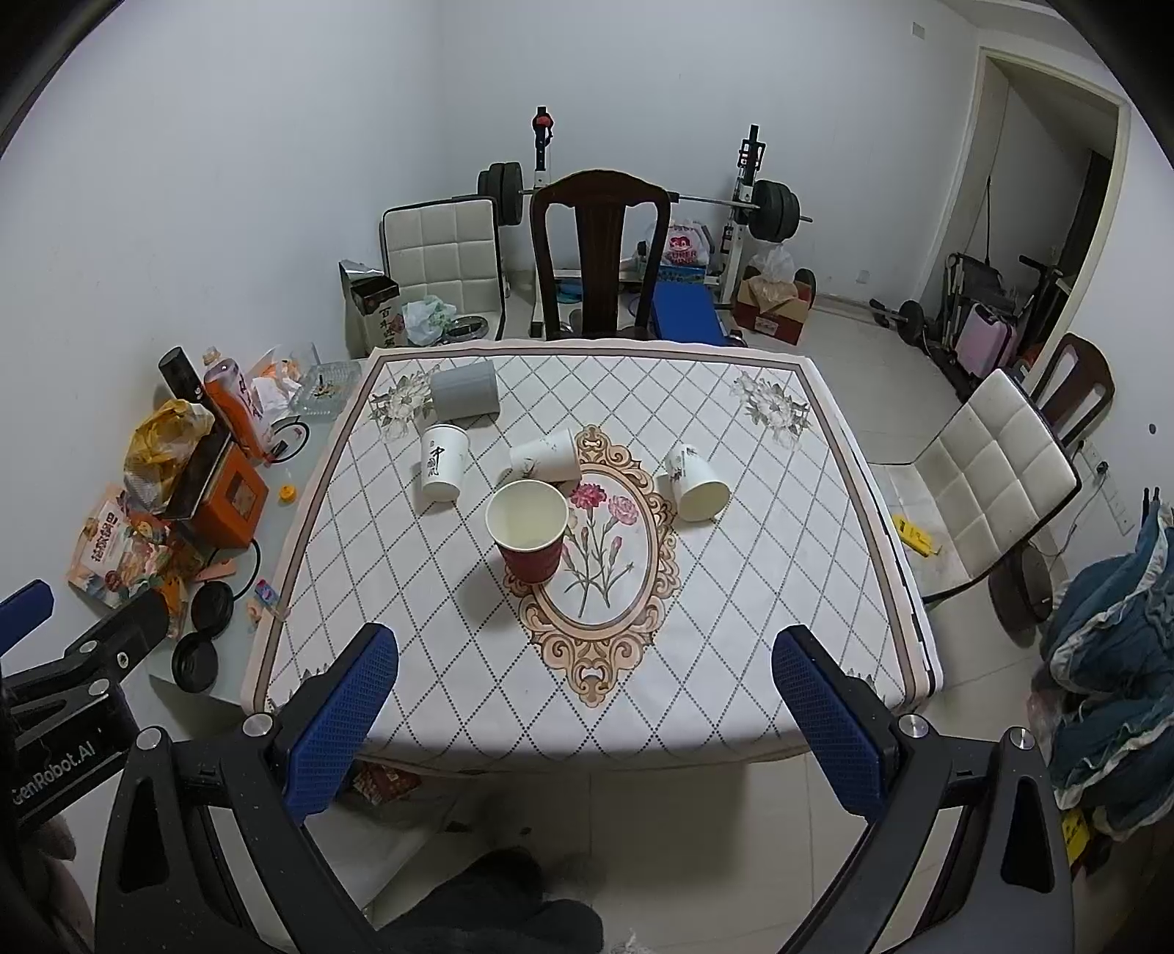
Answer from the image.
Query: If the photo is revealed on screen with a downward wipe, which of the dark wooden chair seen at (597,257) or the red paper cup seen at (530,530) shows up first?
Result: The dark wooden chair
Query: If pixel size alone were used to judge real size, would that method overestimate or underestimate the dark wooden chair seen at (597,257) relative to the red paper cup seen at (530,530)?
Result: Underestimate
